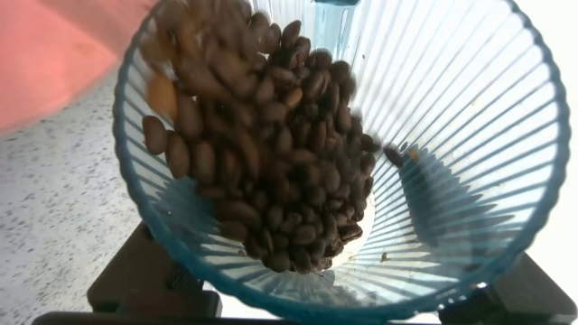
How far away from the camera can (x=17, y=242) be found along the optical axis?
0.563 ft

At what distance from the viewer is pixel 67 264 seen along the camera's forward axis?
217 millimetres

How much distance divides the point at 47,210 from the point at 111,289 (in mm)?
159

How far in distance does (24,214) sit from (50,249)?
0.04 meters

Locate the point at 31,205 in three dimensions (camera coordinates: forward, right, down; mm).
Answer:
(170, -150, 23)

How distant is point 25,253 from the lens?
0.591 feet

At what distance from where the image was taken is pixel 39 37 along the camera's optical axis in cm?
9.7

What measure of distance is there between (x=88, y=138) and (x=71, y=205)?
4.9 cm

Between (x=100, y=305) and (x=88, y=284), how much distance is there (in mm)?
238

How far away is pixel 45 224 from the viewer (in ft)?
0.60

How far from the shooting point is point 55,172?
17.5 cm

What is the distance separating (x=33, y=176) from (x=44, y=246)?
2.24 inches

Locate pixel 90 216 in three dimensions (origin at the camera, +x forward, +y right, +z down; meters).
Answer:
(0.219, -0.148, 0.038)

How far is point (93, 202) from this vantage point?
215 millimetres

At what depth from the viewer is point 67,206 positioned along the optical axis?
19.5 cm

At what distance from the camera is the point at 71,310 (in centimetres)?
24.4

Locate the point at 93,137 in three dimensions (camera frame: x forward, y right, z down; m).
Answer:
(0.191, -0.127, -0.018)

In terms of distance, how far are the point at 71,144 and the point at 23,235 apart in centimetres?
6.0
